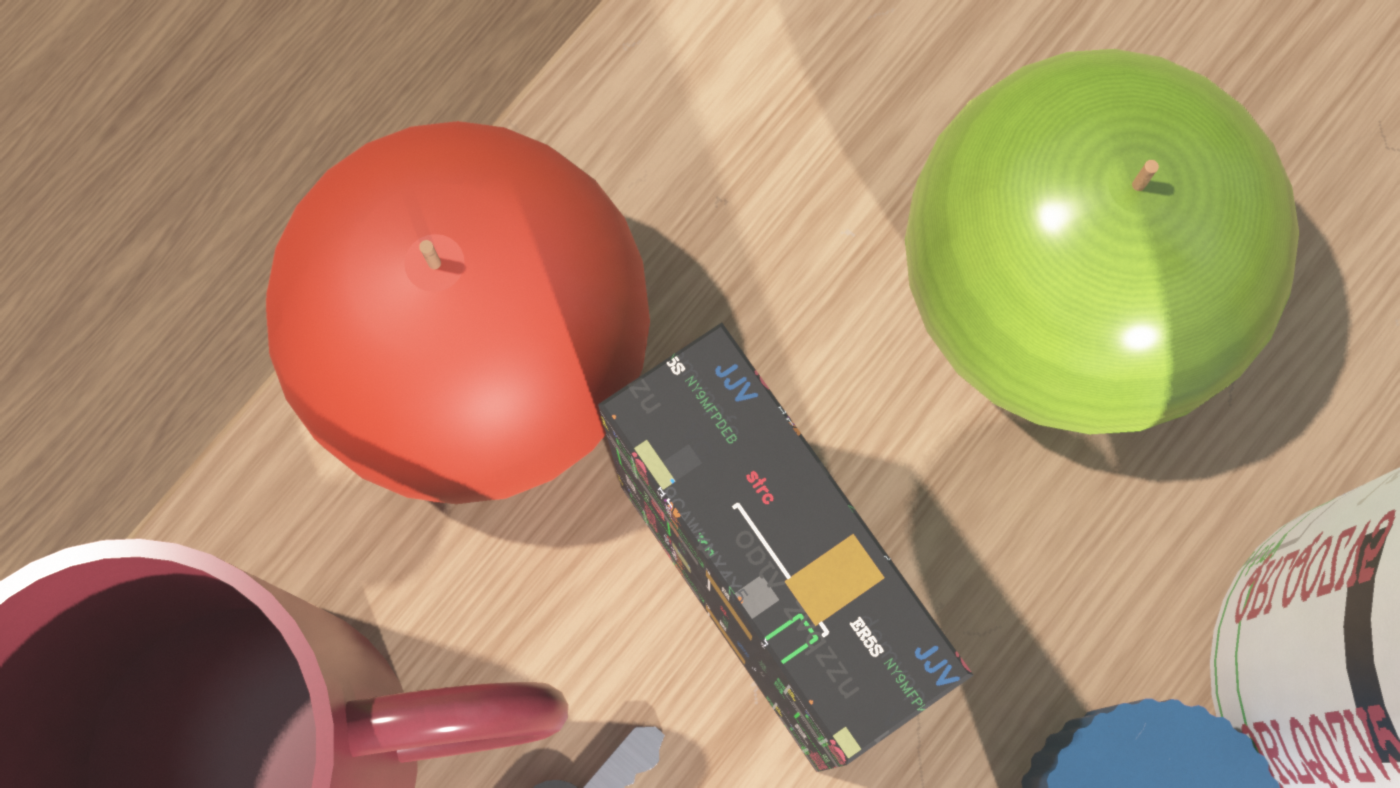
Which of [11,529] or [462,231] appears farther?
[11,529]

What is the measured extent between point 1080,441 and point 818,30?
115 mm

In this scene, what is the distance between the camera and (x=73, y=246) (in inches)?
41.45

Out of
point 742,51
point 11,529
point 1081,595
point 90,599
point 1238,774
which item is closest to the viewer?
point 90,599

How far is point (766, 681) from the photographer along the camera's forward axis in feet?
1.17

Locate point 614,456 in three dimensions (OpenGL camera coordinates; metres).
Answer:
(-0.017, -0.012, -0.359)

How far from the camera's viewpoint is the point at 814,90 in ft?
1.38

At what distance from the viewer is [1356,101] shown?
1.380 ft

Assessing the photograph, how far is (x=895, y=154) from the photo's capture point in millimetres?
418

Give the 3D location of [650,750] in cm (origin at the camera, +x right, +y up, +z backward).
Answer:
(-1.1, -7.7, -38.6)

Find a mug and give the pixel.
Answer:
[217,683]

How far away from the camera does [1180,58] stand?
0.42 meters

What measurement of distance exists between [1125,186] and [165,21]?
0.87 meters

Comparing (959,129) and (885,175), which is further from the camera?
(885,175)

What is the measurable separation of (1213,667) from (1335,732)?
0.07 metres

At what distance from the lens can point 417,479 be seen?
1.161 ft

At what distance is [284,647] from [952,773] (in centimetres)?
14.7

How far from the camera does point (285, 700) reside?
38.7 centimetres
